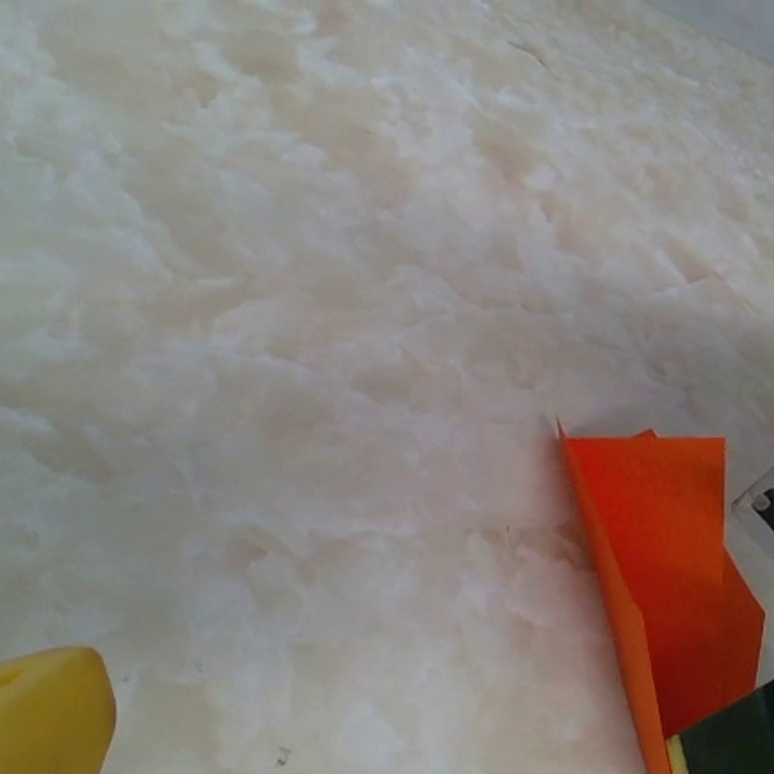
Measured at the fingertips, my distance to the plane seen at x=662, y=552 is 221 mm.
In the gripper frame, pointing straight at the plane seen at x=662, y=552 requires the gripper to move down.
